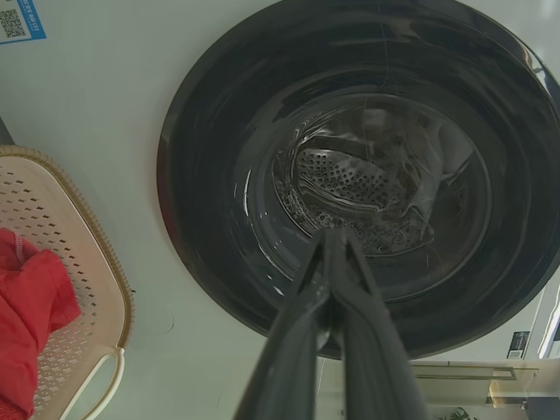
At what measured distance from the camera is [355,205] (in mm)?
479

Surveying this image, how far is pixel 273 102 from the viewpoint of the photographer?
1.278 feet

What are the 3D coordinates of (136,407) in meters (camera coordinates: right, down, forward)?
(-0.299, 0.414, 0.767)

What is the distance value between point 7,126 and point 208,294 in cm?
30.9

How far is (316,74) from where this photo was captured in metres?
0.367

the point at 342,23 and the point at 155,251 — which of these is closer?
the point at 342,23

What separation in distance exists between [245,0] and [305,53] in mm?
75

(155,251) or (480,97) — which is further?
(155,251)

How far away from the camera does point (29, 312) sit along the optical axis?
42.9 centimetres

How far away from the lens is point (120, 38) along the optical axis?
1.285ft

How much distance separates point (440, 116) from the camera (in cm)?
35.7

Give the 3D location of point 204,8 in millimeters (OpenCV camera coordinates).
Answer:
(-72, -194, 365)

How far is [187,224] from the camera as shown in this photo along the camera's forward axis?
17.50 inches

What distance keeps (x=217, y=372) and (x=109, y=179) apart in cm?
37.3

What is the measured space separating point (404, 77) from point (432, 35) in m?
0.043

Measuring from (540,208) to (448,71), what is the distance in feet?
0.591

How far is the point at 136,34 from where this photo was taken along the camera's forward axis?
15.25 inches

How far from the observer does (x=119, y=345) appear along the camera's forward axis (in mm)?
493

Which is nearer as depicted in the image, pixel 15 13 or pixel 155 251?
pixel 15 13

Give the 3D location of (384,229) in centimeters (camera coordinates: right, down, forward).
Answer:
(14.3, 2.6, 47.9)

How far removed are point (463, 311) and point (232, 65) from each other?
409 millimetres
